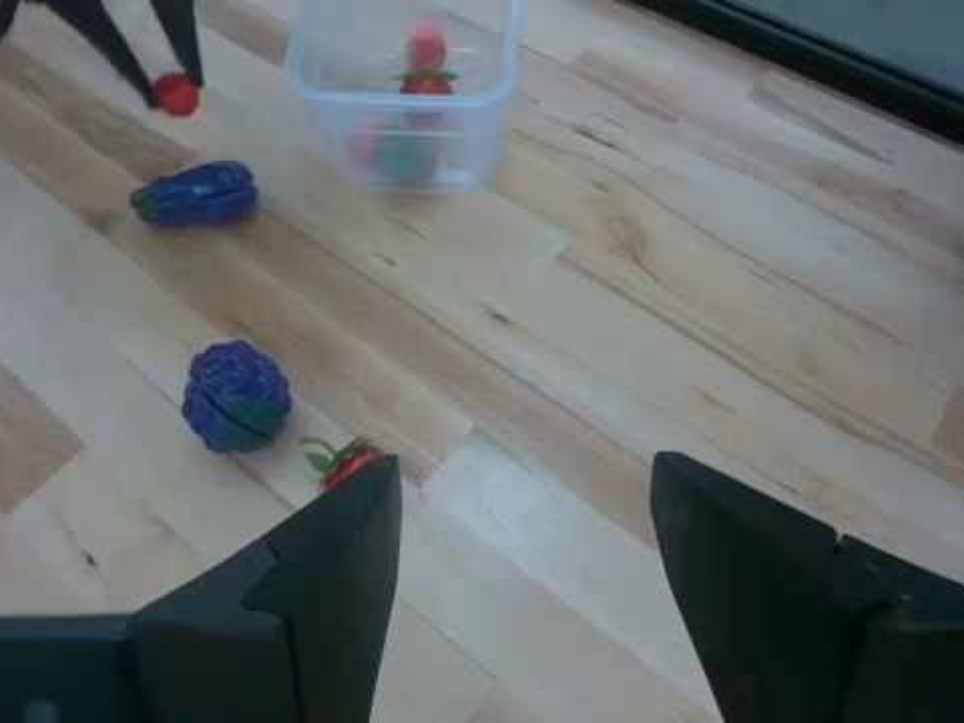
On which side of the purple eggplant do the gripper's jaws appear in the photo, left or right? right
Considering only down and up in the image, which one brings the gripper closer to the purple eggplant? up
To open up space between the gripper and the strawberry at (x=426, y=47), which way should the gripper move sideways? right
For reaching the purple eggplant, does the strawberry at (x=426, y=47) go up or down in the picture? down
